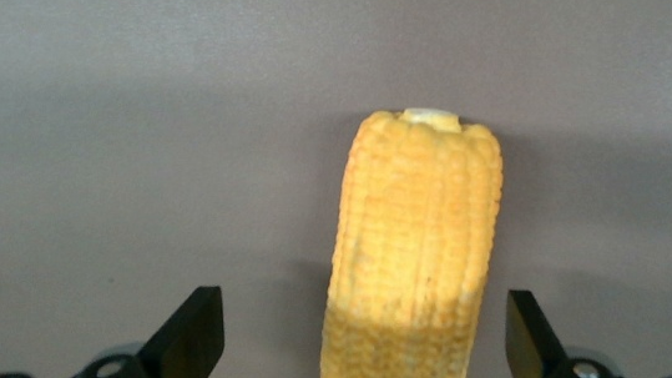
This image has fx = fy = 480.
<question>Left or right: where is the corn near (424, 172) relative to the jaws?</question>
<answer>Right.</answer>
